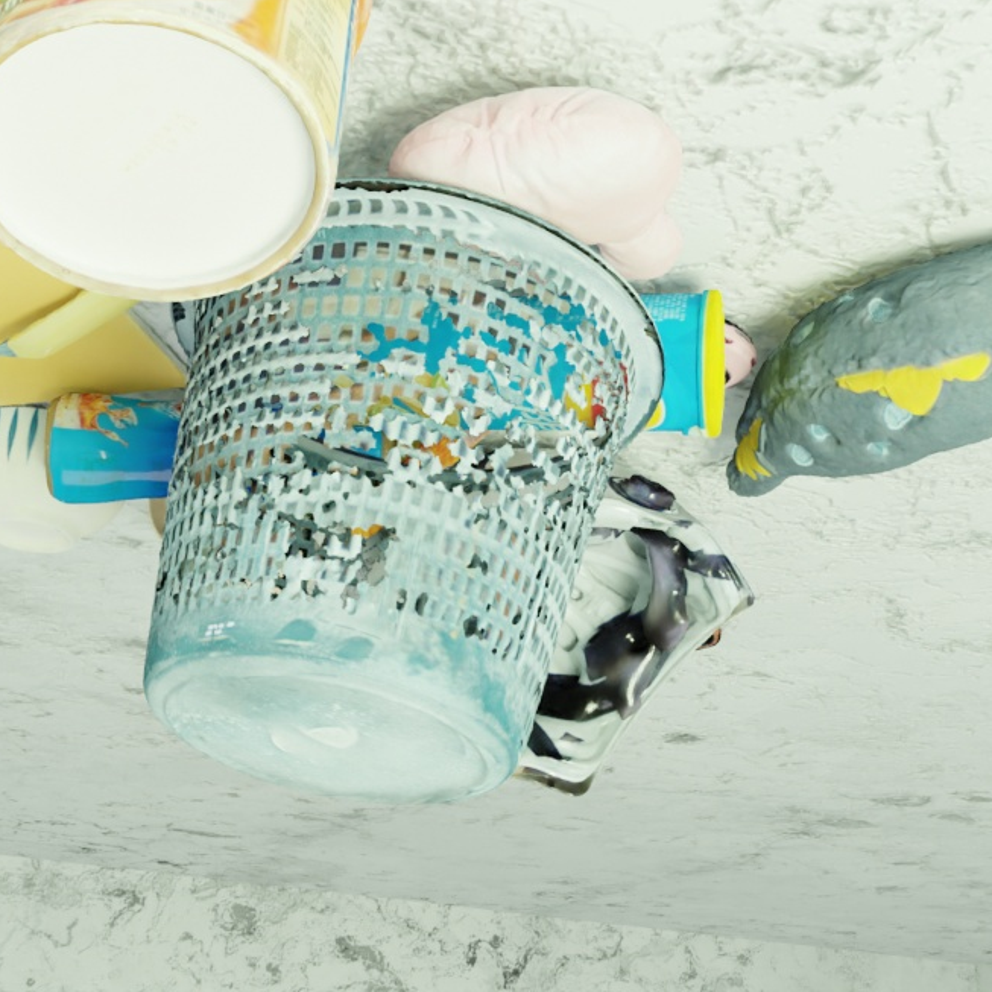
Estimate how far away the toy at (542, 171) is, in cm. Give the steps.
Endpoints: (407, 134), (679, 253)
Real size ≈ 12.9 cm
Size in pixels = √((679 − 407)² + (253 − 134)²) = 297 px
Focal length ≈ 1390 px
Distance from the camera = focal length × real size / size in pixels = 1390 × 12.9 / 297 = 60.4 cm
